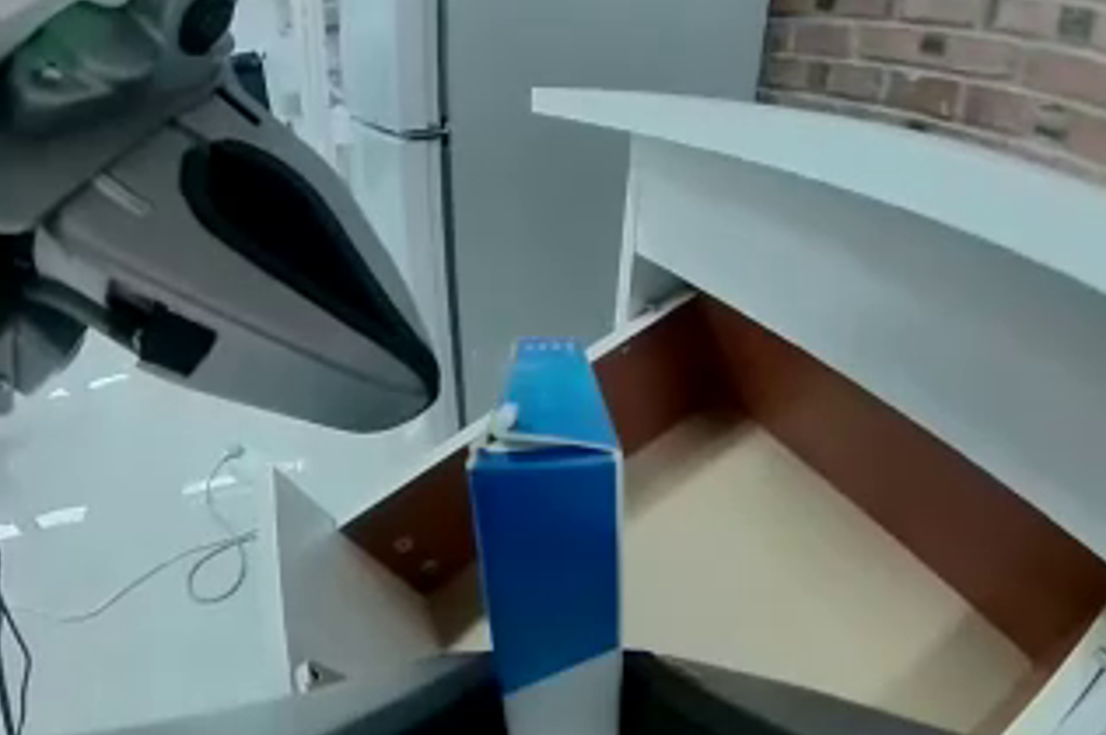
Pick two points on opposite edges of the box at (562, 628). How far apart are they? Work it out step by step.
Actual span ≈ 2.4 cm
Endpoints: (491, 628), (621, 628)
Apparent span = 621 − 491 = 130 px
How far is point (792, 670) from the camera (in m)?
0.258
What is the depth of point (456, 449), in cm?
32.1
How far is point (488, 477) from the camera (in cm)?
8.4
